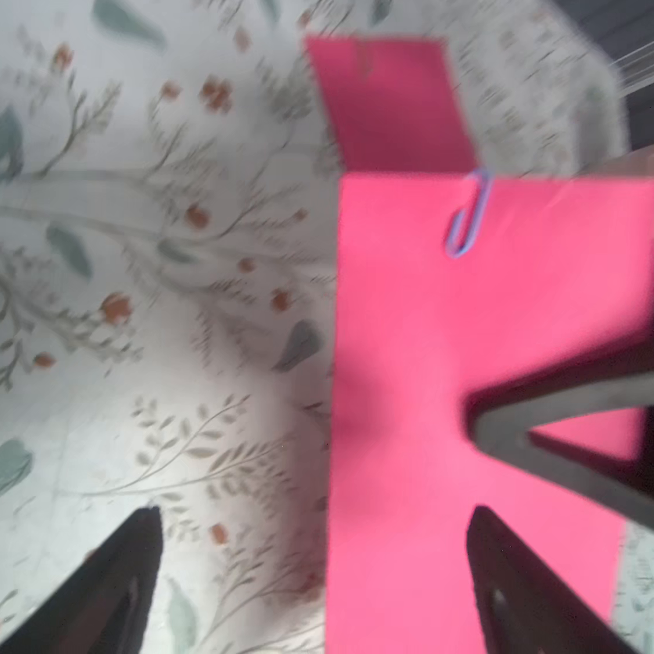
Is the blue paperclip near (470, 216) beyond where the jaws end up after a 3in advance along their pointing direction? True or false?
false
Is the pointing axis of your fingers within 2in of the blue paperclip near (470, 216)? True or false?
false
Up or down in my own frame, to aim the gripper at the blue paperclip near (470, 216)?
up
